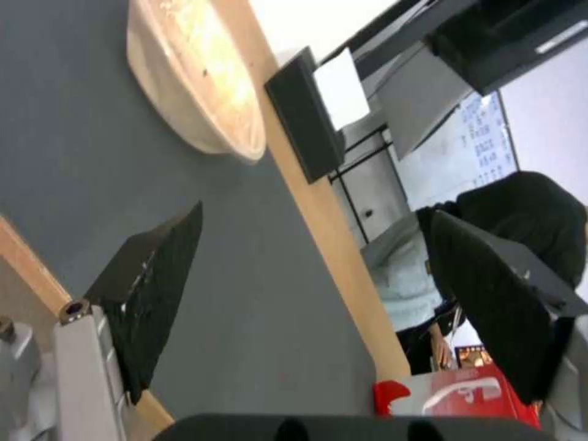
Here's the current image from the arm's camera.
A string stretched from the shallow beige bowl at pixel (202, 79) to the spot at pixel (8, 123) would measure 21 cm.
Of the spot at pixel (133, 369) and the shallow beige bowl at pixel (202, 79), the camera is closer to the spot at pixel (133, 369).
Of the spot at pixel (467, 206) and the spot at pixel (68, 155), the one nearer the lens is the spot at pixel (68, 155).
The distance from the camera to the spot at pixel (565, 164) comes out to 271 cm.
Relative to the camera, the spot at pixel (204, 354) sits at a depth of 31 cm.
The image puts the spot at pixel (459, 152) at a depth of 274 cm.
